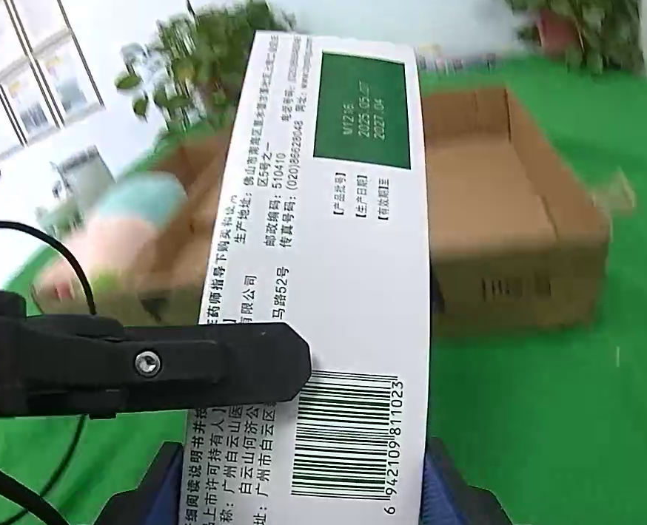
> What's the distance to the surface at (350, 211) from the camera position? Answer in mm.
139 mm
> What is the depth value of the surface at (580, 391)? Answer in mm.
234 mm
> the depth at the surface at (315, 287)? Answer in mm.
128 mm
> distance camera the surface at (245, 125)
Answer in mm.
152 mm
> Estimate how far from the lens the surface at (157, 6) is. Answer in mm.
1241 mm
